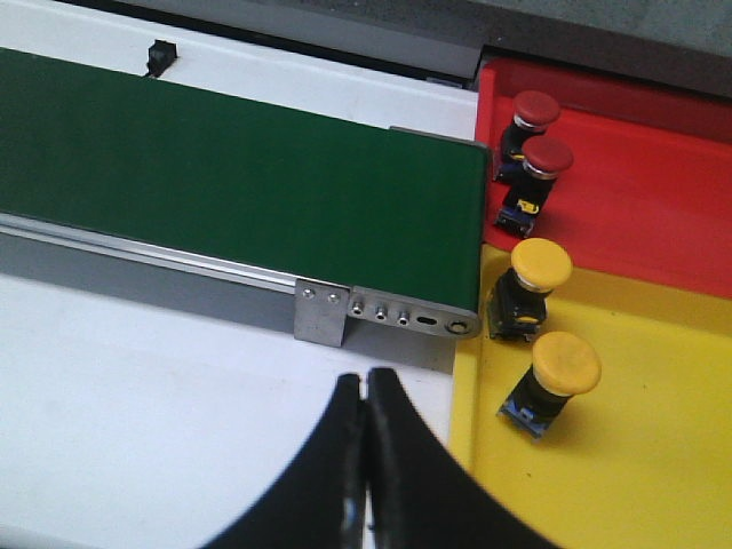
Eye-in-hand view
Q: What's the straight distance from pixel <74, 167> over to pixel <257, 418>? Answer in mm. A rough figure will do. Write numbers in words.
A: one hundred ninety-eight millimetres
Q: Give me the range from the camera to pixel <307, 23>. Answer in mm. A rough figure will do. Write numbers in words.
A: five hundred sixty-seven millimetres
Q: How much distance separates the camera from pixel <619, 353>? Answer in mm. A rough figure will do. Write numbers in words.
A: four hundred three millimetres
